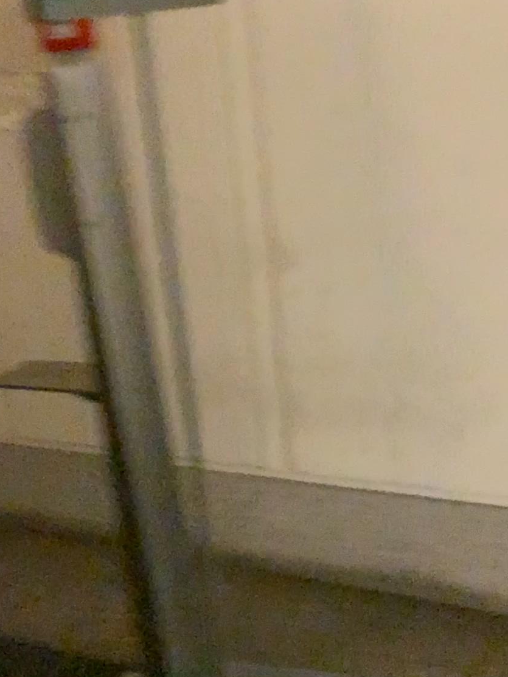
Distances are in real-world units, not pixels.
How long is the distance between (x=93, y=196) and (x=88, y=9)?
0.30 metres

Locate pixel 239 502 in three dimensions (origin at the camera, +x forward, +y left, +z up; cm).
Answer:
(257, 4, -44)

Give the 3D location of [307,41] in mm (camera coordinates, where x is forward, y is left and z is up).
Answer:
(2068, -112, 629)

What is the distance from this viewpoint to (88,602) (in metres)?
2.49

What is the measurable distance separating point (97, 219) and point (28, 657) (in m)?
1.25

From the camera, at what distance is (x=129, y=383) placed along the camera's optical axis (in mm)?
1637

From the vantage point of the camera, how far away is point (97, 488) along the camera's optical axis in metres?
2.80

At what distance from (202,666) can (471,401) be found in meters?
0.84

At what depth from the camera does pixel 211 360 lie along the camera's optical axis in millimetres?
2438

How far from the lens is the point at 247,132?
7.19 ft

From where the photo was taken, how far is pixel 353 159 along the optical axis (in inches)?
82.9

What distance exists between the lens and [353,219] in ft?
7.06

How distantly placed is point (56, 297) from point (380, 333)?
924 mm

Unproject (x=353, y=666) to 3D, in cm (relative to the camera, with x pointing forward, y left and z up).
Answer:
(214, -22, -73)

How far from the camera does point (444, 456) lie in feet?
7.35

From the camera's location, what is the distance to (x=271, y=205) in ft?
7.33
